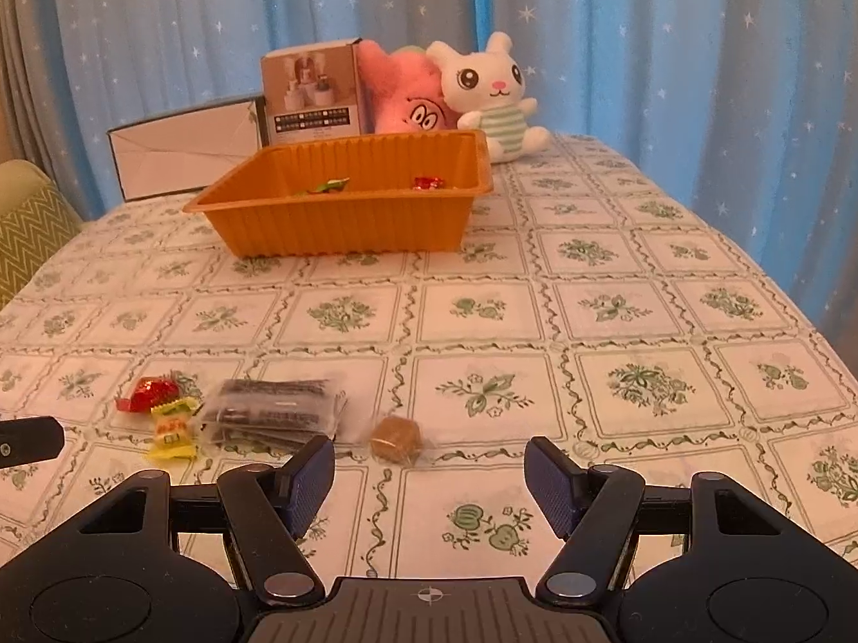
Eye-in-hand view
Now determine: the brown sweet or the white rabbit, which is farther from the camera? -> white rabbit
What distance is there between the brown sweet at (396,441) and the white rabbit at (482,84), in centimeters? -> 50.9
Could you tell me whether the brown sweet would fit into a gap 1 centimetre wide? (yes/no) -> No.
